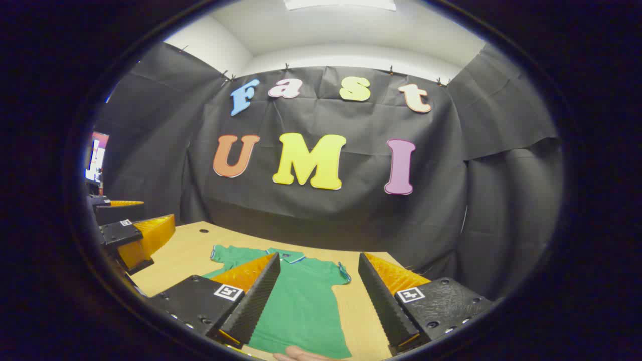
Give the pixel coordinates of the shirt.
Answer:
[301, 306]

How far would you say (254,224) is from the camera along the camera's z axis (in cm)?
78.2

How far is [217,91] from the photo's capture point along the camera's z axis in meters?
0.89

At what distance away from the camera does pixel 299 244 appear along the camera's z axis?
30.73 inches

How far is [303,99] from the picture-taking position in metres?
0.89

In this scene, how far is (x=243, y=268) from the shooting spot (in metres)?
0.10

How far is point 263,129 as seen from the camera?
87.4 cm

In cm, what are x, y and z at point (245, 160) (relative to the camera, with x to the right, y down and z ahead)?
(-44.3, -15.8, 83.9)

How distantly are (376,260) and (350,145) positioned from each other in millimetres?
754

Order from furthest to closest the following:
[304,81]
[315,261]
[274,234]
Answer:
[304,81] > [274,234] > [315,261]

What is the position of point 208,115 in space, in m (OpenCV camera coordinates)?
(-0.854, -0.593, 0.858)

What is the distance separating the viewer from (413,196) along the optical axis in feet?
2.33

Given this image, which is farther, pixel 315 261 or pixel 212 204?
pixel 212 204

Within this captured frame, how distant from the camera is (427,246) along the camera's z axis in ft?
2.12

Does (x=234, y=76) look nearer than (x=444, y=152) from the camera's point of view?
No

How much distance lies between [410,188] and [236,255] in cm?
85.1

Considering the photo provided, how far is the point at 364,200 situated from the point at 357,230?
173 millimetres

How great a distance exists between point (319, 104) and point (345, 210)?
0.72 m
